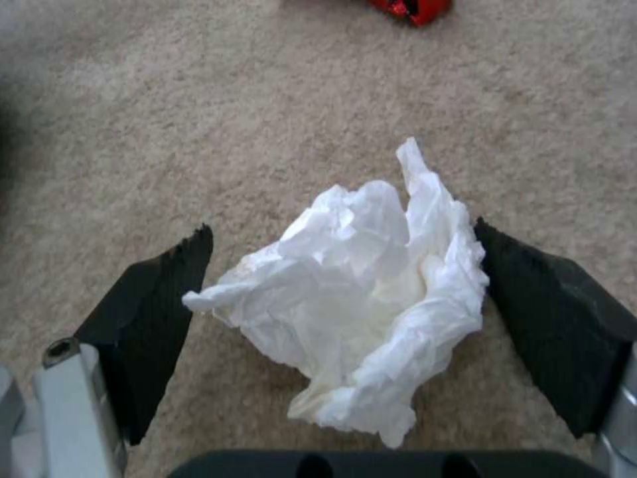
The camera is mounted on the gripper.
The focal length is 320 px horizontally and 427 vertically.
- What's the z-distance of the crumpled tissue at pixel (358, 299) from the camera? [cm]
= 10
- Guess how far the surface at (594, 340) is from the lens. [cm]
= 7
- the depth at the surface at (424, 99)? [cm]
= 16
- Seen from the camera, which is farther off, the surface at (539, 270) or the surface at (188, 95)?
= surface at (188, 95)
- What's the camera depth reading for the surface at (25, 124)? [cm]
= 24
